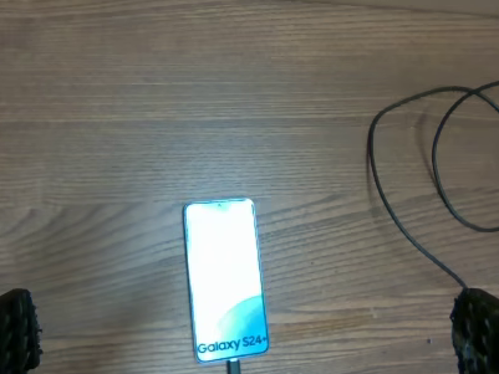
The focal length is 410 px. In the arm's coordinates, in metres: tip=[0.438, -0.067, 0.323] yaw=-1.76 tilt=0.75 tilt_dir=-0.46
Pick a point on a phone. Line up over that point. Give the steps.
Phone: at (222, 239)
Going straight down, the gripper lands at: (150, 284)
Offset right in the image ≈ 0.071 m
Offset up in the image ≈ 0.046 m
Image right, in the arm's axes = (cos(yaw), sin(yaw)) = (cos(-1.76), sin(-1.76)) = (-0.188, -0.982)
Image up, in the arm's axes = (-sin(yaw), cos(yaw)) = (0.982, -0.188)
Move = offset right × image right + offset up × image up = 0.071 × (-0.188, -0.982) + 0.046 × (0.982, -0.188) = (0.032, -0.078) m
Target = tip + move = (0.438, -0.067) + (0.032, -0.078) = (0.470, -0.145) m
Length of the move = √(0.032² + (-0.078)²) = 0.084 m
Lined up already (within 0.02 m)? 0.084 ≥ 0.02, so no
